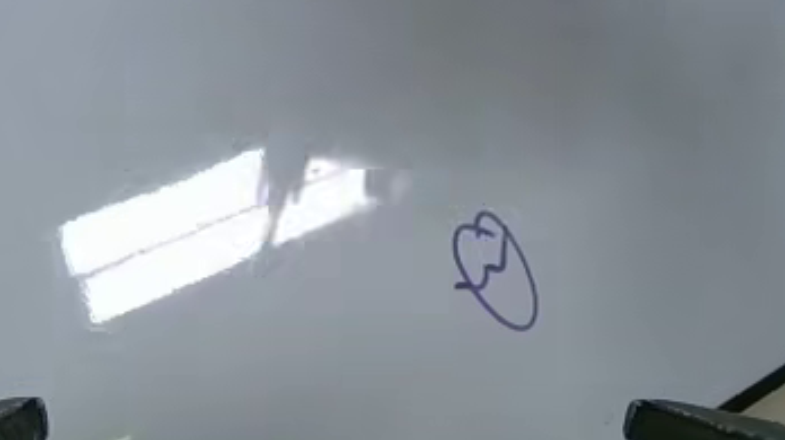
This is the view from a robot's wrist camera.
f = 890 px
**Find the distance between the squiggle and the camera. (Unit: cm)**
From where the picture was taken, the squiggle is about 21.1cm away.

**How long is the squiggle please? (Unit: cm)**
The maximum extent of the squiggle is roughly 2.9cm.

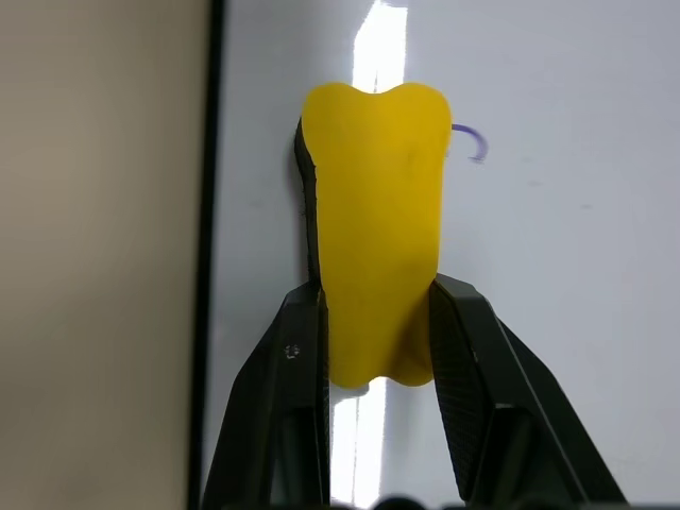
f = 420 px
**Find the distance between the eraser and the camera. (Unit: cm)**
From where the picture was taken, the eraser is about 8.8cm away.

**How long is the eraser please? (Unit: cm)**
The maximum extent of the eraser is roughly 6.1cm.

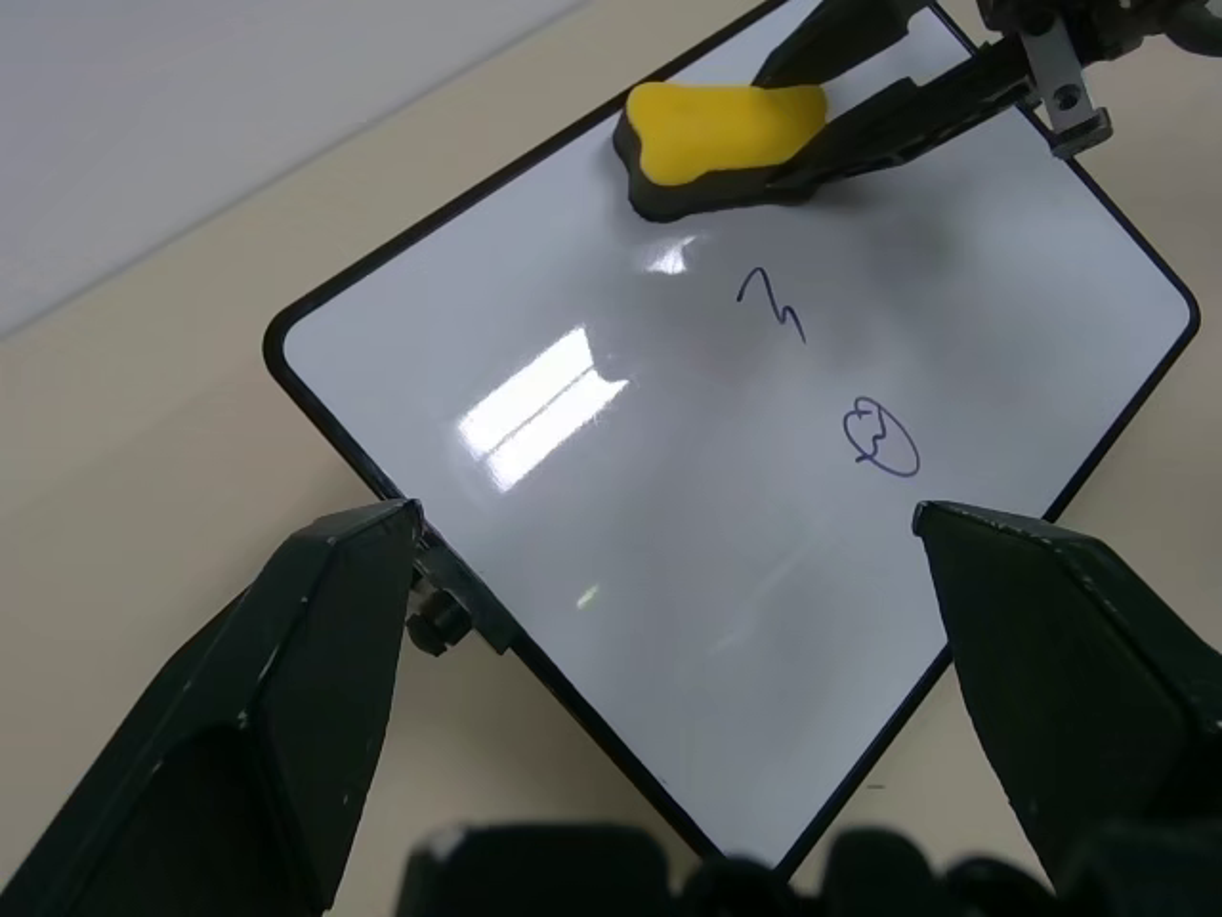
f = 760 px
**Find the distance between the zigzag and the camera. (Unit: cm)**
From where the picture was taken, the zigzag is about 23.5cm away.

**How long is the circled squiggle please? (Unit: cm)**
The maximum extent of the circled squiggle is roughly 2.9cm.

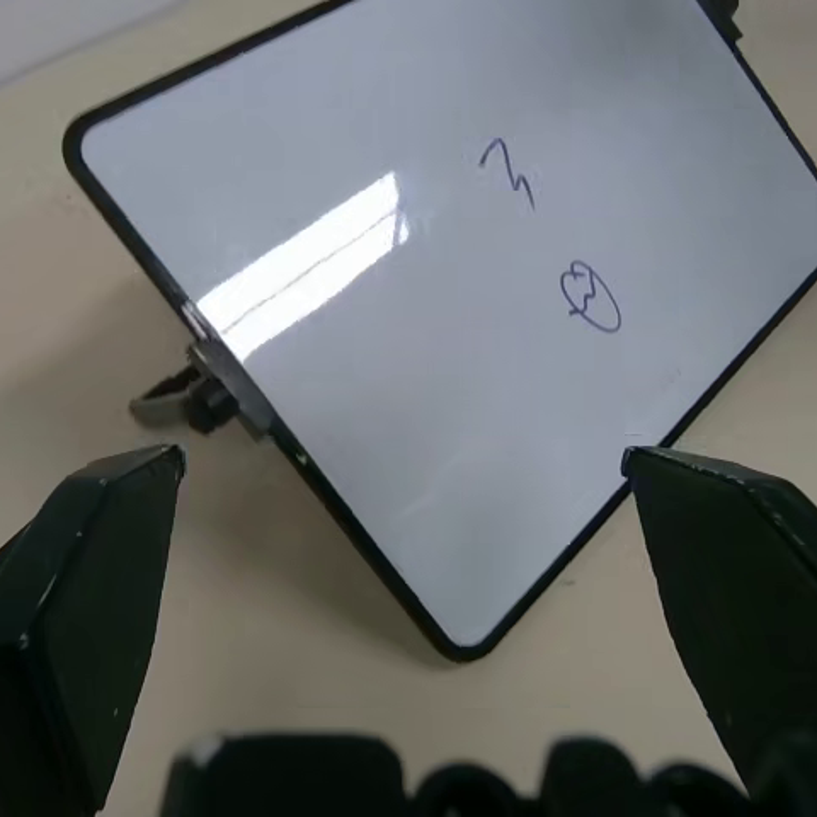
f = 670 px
**Find the distance between the squiggle and the camera. (Unit: cm)**
From where the picture was taken, the squiggle is about 24.3cm away.

